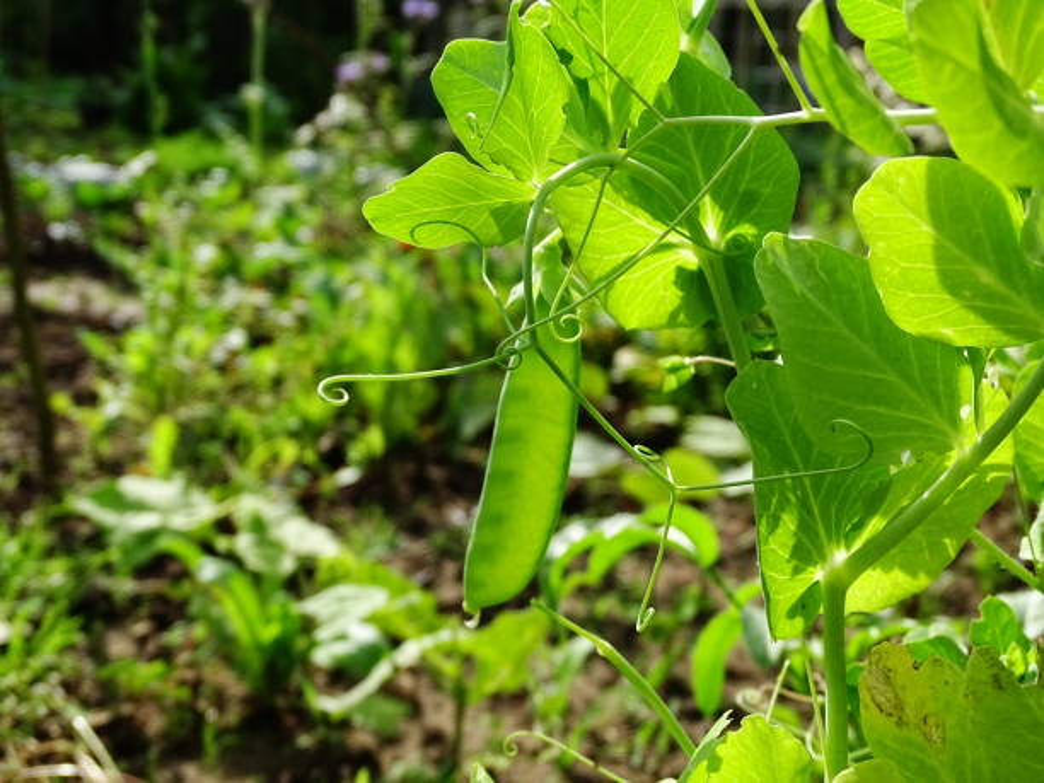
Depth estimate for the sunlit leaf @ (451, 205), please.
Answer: It's about 45 cm away.
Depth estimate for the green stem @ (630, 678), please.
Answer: It's about 49 cm away.
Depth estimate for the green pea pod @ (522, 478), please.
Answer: It's about 50 cm away.
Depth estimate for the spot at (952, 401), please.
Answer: It's about 42 cm away.
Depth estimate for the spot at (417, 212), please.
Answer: It's about 46 cm away.
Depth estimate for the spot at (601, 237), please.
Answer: It's about 48 cm away.
